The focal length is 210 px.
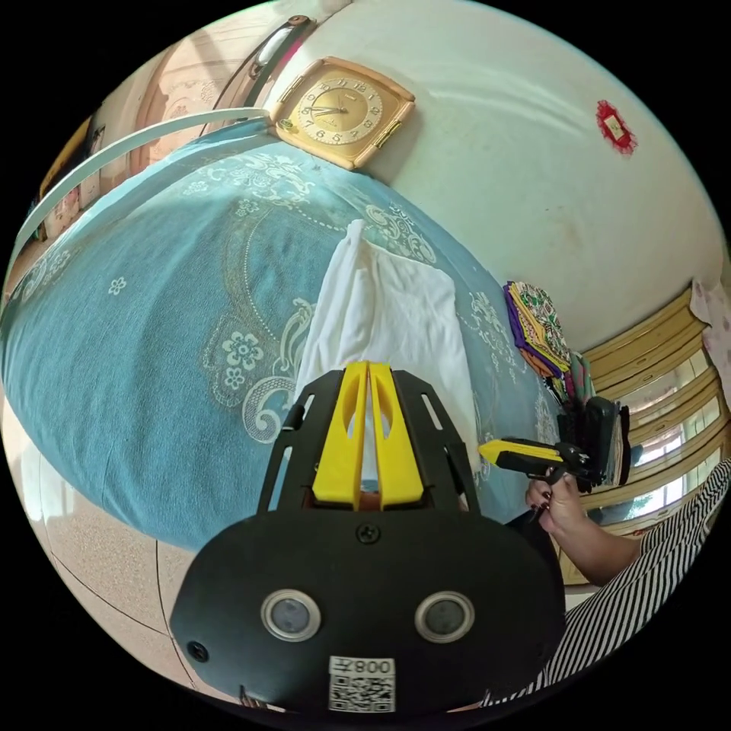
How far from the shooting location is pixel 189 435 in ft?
0.395

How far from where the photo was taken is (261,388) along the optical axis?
0.562 feet

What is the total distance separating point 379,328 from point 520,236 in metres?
0.859

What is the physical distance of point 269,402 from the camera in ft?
0.560

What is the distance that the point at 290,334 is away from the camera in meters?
0.205

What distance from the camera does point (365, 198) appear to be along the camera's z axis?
0.436m

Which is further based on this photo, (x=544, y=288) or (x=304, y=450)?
(x=544, y=288)

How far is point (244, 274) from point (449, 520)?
0.858 feet

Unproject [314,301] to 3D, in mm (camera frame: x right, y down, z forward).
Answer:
(-63, -80, 237)

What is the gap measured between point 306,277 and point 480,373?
362mm

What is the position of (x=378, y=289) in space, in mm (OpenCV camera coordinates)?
(15, -116, 294)

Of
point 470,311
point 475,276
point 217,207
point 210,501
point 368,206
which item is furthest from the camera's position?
point 475,276

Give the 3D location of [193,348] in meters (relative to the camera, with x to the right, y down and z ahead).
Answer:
(-0.148, -0.019, 0.144)

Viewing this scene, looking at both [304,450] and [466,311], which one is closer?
[304,450]

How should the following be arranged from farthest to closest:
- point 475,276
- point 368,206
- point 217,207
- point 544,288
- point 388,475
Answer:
point 544,288, point 475,276, point 368,206, point 217,207, point 388,475

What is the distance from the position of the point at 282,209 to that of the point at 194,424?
332mm

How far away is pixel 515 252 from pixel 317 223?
0.855 m

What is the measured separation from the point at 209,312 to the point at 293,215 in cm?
22.8

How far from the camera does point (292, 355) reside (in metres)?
0.198

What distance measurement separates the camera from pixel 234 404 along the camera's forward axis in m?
0.153

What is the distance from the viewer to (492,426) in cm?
36.2

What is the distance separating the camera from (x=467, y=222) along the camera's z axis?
2.117 ft
